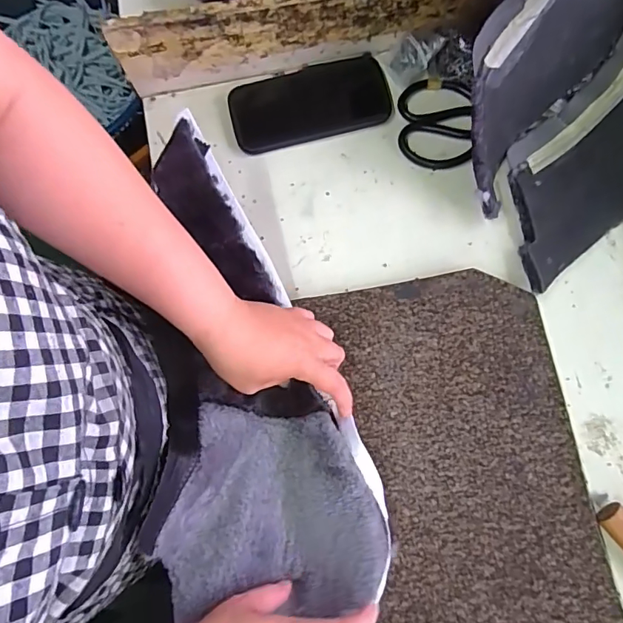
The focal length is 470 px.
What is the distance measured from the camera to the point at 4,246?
0.216m

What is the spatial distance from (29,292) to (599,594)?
19.28 inches

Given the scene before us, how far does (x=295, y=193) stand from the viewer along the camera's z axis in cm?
50.8

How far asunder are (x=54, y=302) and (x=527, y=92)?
0.467 meters

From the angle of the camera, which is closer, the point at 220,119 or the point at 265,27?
the point at 265,27

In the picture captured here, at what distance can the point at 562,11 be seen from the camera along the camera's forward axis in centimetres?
44.3

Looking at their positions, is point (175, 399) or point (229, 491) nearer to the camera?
point (229, 491)

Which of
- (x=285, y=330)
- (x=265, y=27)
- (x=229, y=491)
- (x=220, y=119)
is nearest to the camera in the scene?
(x=285, y=330)

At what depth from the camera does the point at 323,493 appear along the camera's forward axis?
398 mm

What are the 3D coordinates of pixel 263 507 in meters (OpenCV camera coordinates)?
(-0.041, 0.169, 0.410)

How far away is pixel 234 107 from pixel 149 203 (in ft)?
0.839

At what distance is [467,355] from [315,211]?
0.215 metres

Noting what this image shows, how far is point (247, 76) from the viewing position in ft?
1.762

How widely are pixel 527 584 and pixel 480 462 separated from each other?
10.7 cm

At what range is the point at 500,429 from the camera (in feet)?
1.419

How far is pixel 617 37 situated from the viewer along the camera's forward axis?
0.471 meters

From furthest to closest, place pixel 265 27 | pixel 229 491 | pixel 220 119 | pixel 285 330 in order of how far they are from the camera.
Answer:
pixel 220 119, pixel 265 27, pixel 229 491, pixel 285 330

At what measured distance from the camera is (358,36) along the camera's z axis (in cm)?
50.8

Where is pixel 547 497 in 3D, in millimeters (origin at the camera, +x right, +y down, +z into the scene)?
(213, 168, 418)

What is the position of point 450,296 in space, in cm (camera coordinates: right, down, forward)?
(13.7, -1.5, 46.0)

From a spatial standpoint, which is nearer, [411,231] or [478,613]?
[478,613]

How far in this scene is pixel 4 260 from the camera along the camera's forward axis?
0.698 ft

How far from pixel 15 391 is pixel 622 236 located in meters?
0.541
